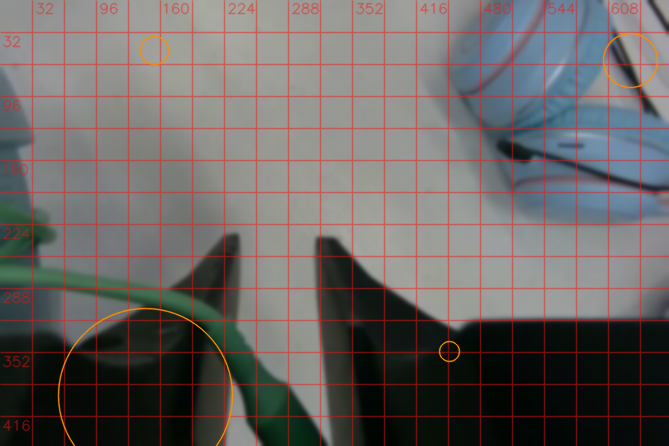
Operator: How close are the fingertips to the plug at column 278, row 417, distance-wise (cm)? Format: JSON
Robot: {"result_cm": 6}
